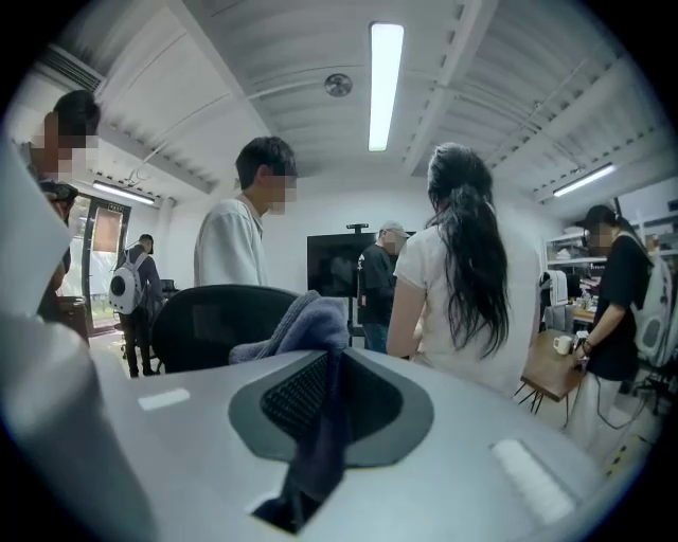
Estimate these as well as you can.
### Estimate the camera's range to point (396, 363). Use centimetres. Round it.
8

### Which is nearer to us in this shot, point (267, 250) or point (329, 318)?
point (329, 318)

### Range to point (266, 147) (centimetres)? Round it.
49

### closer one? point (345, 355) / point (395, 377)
point (395, 377)

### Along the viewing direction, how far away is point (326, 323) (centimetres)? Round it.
10

